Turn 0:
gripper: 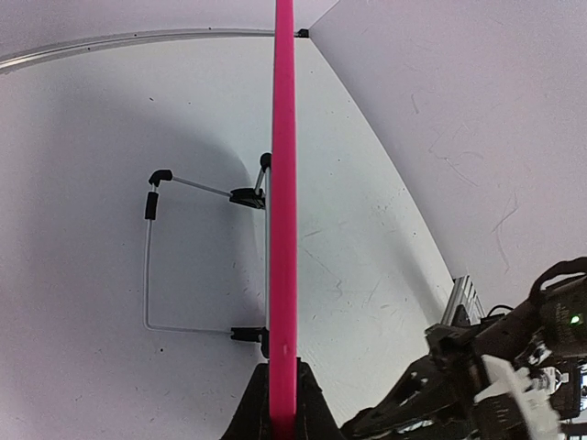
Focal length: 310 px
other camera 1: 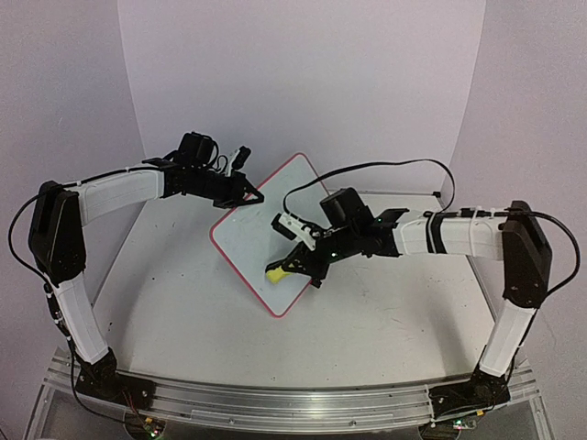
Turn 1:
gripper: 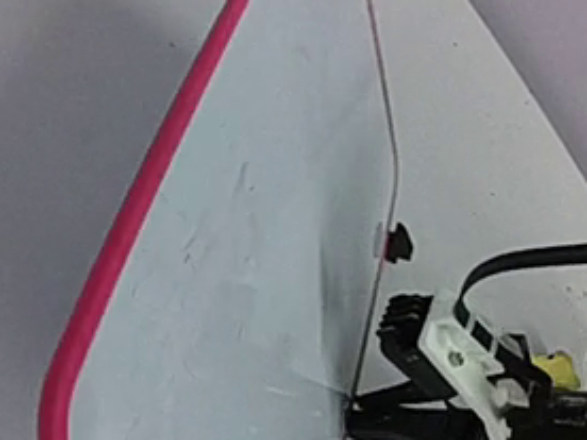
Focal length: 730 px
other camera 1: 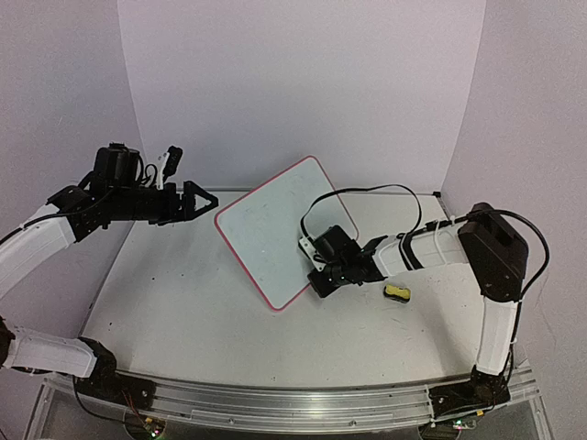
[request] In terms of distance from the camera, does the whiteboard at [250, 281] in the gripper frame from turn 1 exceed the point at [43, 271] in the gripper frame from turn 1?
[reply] No.
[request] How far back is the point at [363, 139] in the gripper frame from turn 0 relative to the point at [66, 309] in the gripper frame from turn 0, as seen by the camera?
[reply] 0.415 m behind.
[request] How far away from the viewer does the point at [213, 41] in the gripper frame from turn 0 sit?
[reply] Maybe 0.455 m.
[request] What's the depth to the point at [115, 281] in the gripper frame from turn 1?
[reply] 0.179 m from the camera.
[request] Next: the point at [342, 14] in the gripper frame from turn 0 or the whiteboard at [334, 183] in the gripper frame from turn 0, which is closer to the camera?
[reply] The whiteboard at [334, 183] in the gripper frame from turn 0.
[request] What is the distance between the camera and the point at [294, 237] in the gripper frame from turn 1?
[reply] That's 0.320 m.
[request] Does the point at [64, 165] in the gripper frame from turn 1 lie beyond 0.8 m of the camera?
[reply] No.
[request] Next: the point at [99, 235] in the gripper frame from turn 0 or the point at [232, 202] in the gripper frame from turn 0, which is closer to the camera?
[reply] The point at [99, 235] in the gripper frame from turn 0 is the nearer one.
